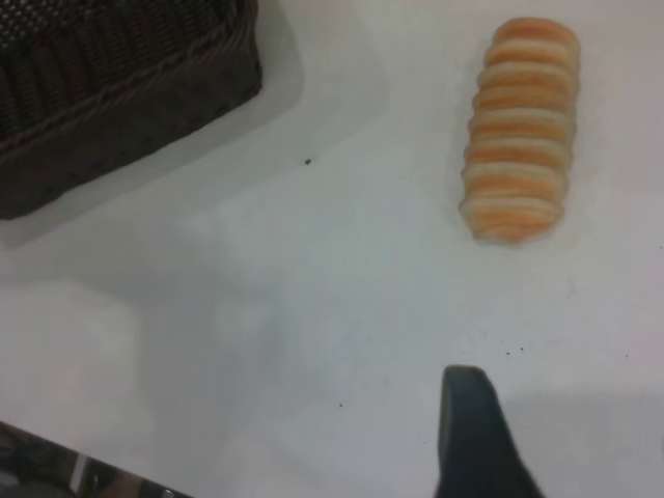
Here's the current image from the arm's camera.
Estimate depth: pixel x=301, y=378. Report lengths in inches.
16.7 inches

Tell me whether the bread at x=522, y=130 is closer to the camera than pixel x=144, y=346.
Yep

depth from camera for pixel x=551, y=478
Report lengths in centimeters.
37.4 centimeters

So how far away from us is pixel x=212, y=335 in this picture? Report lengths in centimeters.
44.9 centimeters

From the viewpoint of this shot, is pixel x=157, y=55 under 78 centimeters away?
Yep

